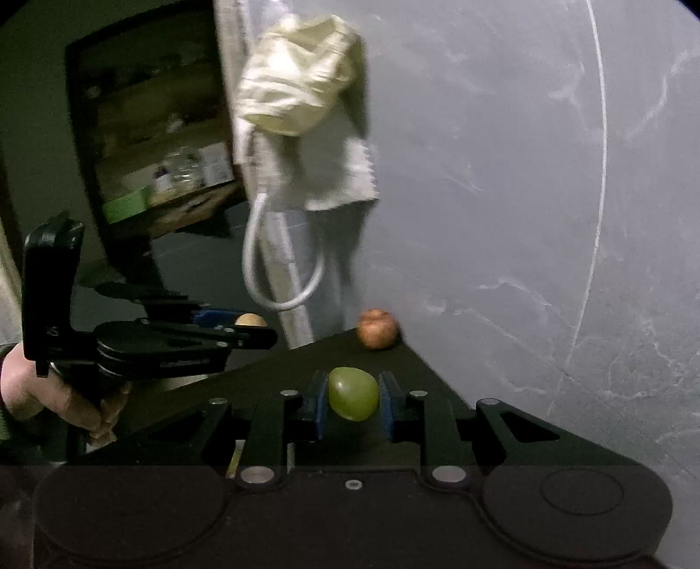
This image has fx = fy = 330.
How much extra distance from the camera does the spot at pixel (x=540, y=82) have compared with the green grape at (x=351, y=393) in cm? 3.0
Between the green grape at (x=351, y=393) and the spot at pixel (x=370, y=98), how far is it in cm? 39.3
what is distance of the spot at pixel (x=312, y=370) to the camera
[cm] 50.8
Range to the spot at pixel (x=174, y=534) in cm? 3.5
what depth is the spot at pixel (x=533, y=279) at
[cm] 25.2
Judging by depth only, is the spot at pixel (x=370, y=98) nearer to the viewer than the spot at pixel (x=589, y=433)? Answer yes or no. No
